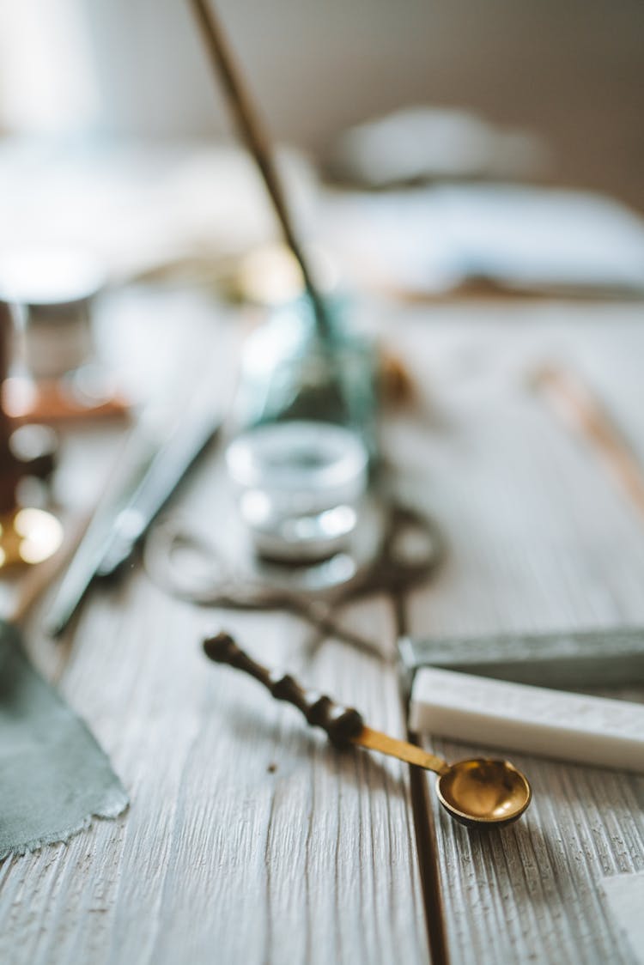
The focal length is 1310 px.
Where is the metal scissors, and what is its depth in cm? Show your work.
Pixel: (263, 592)
Edge pixels: (149, 575), (440, 561)
Size in pixels = √((440 − 149)² + (575 − 561)²) = 291 px
Physical size ≈ 9.0 cm
Depth = focal length × physical size ÷ size in pixels = 1310 × 9.0 ÷ 291 = 40.5 cm
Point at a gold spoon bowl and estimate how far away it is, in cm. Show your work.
Pixel: (483, 792)
Edge pixels: (436, 787), (531, 796)
Size in pixels = √((531 − 436)² + (796 − 787)²) = 95 px
Physical size ≈ 2.3 cm
Depth = focal length × physical size ÷ size in pixels = 1310 × 2.3 ÷ 95 = 31.7 cm
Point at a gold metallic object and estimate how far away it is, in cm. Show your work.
Pixel: (346, 725)
Edge pixels: (203, 645), (522, 812)
Size in pixels = √((522 − 203)² + (812 − 645)²) = 360 px
Physical size ≈ 8.7 cm
Depth = focal length × physical size ÷ size in pixels = 1310 × 8.7 ÷ 360 = 31.7 cm
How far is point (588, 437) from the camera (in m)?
0.511
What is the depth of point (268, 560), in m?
0.412
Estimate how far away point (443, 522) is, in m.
0.442
